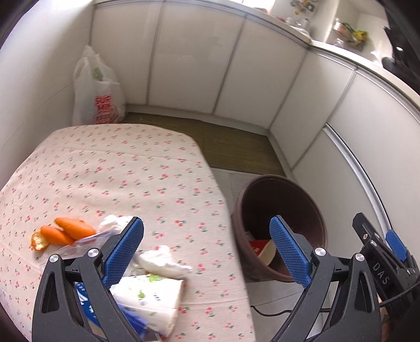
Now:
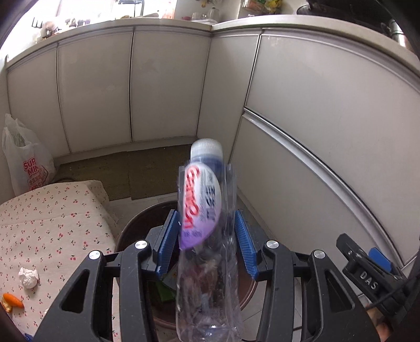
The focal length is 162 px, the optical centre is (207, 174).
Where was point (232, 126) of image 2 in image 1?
[310, 133]
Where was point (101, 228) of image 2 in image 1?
[213, 180]
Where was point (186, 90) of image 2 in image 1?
[274, 87]
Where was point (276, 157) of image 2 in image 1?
[341, 171]
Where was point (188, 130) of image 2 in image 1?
[263, 122]
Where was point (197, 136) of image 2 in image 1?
[270, 130]
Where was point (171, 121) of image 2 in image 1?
[252, 109]
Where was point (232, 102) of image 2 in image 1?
[316, 114]
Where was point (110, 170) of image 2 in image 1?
[185, 133]
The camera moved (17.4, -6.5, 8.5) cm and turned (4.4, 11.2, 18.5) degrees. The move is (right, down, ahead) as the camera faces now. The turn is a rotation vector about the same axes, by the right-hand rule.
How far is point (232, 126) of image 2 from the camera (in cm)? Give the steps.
Match in image 1: (310, 133)
Lens distortion: too large to triangulate
Depth ≈ 64.4 cm
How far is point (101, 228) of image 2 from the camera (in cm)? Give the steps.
Match in image 1: (213, 180)
Lens distortion: too large to triangulate
Depth ≈ 27.3 cm
